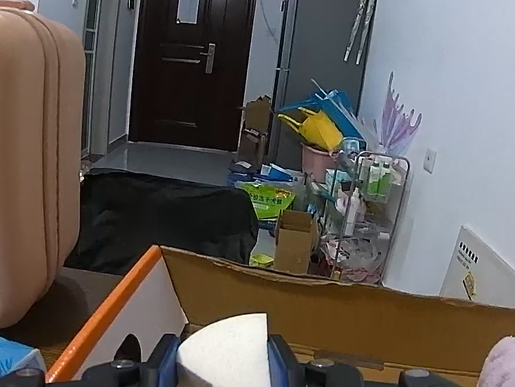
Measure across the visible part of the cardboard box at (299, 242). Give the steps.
True size ≈ 18.3 cm
Edge pixels: (276, 239), (315, 245)
Size in the image = √((315 − 276)² + (245 − 239)²) = 39 px
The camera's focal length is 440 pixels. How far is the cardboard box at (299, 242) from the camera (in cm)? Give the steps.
Distance = focal length × true size / size in the image = 440 × 18.3 / 39 = 206.5 cm
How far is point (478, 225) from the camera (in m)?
1.178
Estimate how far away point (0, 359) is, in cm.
20.2
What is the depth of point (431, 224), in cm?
150.8
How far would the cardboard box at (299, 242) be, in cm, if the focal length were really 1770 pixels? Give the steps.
Distance = focal length × true size / size in the image = 1770 × 18.3 / 39 = 830.5 cm
